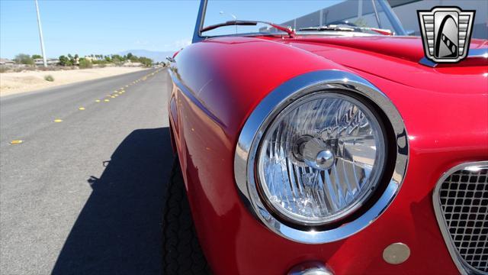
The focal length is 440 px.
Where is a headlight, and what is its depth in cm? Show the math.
Position in the image: (321, 157)
Endpoints: (255, 215), (386, 98)
Size in the image = √((386 - 255)² + (215 - 98)²) = 176 px
Physical size ≈ 23.3 cm
Depth = focal length · physical size / size in the image = 440 · 23.3 / 176 = 58.2 cm
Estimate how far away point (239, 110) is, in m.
0.56
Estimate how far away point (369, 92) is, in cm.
55.9
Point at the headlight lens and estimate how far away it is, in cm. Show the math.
Position in the image: (321, 158)
Endpoints: (277, 213), (364, 105)
Size in the image = √((364 - 277)² + (213 - 105)²) = 139 px
Physical size ≈ 18.6 cm
Depth = focal length · physical size / size in the image = 440 · 18.6 / 139 = 58.9 cm
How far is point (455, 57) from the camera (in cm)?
70.2
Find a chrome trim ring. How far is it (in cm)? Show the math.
Position in the image: (266, 119)
Endpoints: (252, 212), (376, 88)
Size in the image = √((376 - 252)² + (212 - 88)²) = 175 px
Physical size ≈ 22.1 cm
Depth = focal length · physical size / size in the image = 440 · 22.1 / 175 = 55.6 cm
